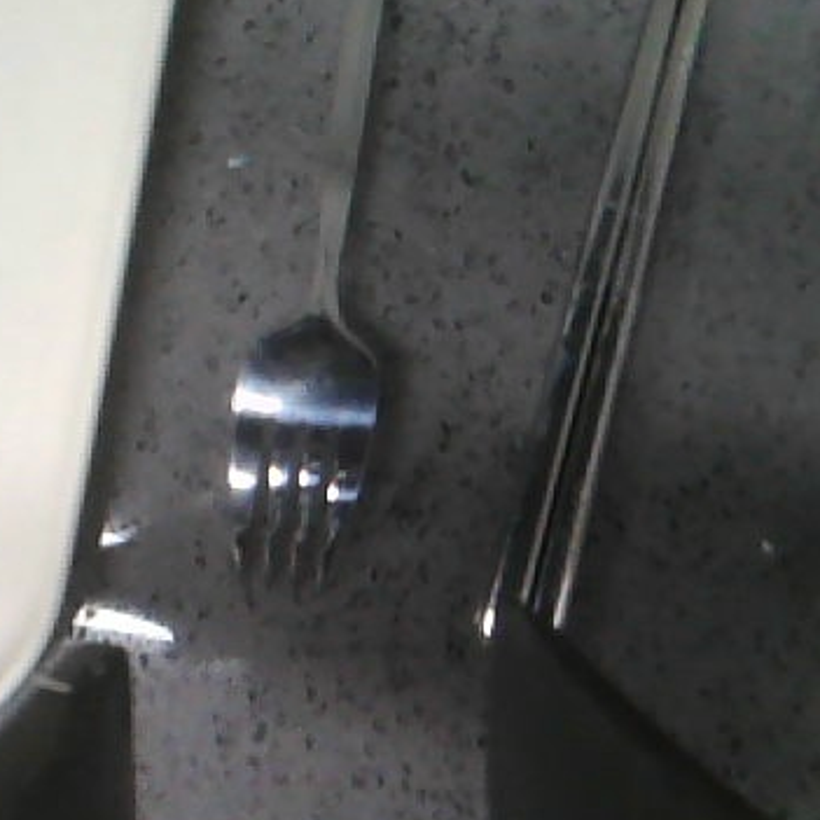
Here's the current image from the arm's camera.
Let me know if the fork at pixel <304, 405> or the shiny metal handle at pixel <360, 24> is nearer to the fingertips.
Answer:
fork
